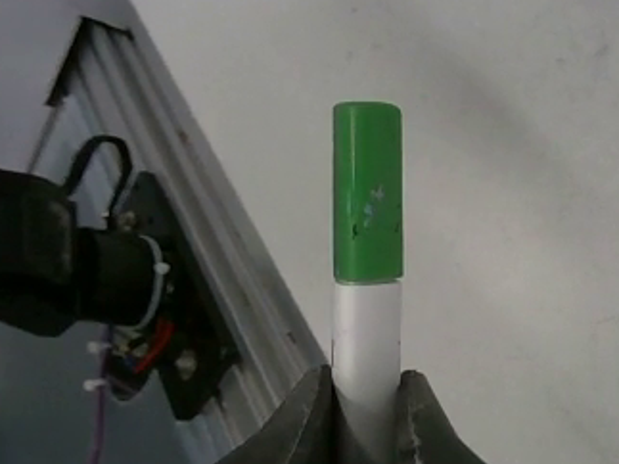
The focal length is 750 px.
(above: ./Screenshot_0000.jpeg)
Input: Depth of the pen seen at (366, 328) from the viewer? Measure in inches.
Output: That's 5.0 inches.
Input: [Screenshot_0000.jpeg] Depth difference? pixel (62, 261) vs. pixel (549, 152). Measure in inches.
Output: Around 5.7 inches deeper.
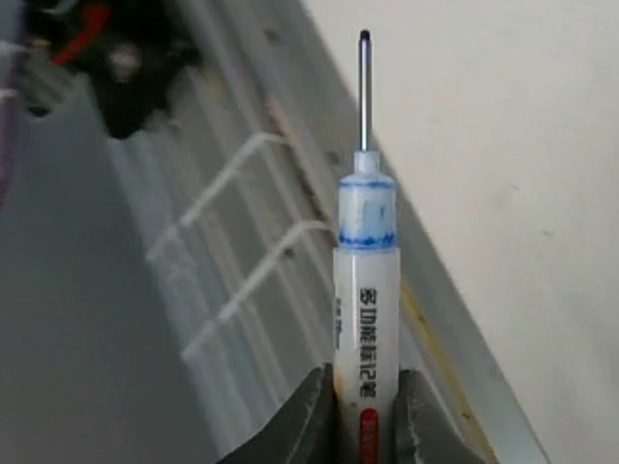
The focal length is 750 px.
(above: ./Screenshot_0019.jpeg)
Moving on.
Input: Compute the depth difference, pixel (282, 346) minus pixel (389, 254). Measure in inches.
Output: 6.7 inches farther.
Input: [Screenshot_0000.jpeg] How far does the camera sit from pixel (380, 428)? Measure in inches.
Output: 5.1 inches, roughly.
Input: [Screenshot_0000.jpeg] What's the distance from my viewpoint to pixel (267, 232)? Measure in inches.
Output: Maybe 18.4 inches.
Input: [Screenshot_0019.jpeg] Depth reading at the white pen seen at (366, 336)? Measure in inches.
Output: It's 5.0 inches away.
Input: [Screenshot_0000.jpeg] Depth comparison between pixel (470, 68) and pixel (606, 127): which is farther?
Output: Pixel (470, 68) is farther.
